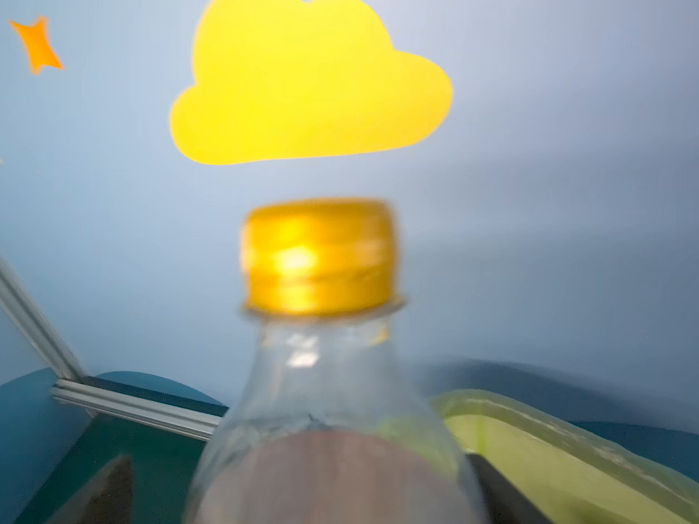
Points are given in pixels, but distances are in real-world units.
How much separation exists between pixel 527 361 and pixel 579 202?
16.7 cm

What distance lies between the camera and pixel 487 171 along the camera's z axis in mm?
308

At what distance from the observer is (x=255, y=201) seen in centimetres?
37.1

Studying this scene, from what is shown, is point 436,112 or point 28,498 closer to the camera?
point 436,112

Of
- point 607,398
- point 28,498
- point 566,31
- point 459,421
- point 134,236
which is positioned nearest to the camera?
point 566,31

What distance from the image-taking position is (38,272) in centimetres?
55.5

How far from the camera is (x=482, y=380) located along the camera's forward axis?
1.439 feet

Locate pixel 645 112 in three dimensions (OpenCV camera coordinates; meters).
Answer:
(0.182, -0.087, 0.269)

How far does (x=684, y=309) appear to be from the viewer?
0.339m

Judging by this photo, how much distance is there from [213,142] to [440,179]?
0.208m

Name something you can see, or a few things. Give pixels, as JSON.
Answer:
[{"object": "gold cap", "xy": [321, 258]}]

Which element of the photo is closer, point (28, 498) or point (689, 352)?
point (689, 352)

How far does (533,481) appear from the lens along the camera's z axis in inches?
13.72

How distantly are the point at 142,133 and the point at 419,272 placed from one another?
309mm

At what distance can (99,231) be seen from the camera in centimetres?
45.7

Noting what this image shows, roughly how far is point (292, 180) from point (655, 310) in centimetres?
31.5

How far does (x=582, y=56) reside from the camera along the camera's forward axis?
0.843 ft

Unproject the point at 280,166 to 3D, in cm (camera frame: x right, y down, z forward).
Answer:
(-6.6, -8.4, 34.3)
